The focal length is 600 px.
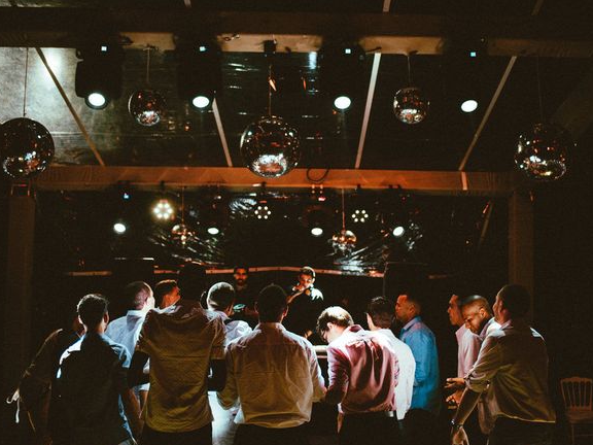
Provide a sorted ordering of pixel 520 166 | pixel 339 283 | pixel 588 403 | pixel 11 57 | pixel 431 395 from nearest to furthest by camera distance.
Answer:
1. pixel 520 166
2. pixel 431 395
3. pixel 11 57
4. pixel 588 403
5. pixel 339 283

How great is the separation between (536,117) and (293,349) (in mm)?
4645

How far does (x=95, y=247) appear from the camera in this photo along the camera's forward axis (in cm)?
831

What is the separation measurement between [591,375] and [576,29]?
472 cm

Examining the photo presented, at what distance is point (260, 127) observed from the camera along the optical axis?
370 centimetres

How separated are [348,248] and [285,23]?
3575 mm

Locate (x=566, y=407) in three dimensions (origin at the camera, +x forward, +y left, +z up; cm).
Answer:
(719, -325, -222)

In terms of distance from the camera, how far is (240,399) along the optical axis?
336cm

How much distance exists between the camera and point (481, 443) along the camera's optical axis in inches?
244

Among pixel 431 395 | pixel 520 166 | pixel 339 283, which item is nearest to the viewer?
pixel 520 166

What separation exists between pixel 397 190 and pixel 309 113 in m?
1.63

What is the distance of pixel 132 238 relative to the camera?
8.34m

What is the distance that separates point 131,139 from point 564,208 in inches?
212

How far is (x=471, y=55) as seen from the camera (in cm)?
431

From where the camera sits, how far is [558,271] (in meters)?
7.43

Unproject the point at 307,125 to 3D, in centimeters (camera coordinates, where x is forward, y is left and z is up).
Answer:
(685, -12, 112)

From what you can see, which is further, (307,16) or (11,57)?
(11,57)

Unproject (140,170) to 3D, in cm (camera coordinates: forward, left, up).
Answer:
(756, 197, 66)

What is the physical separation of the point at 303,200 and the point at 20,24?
436 centimetres

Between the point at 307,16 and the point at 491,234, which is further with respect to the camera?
the point at 491,234

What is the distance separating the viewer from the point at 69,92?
6.37 m

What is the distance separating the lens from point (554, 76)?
615cm
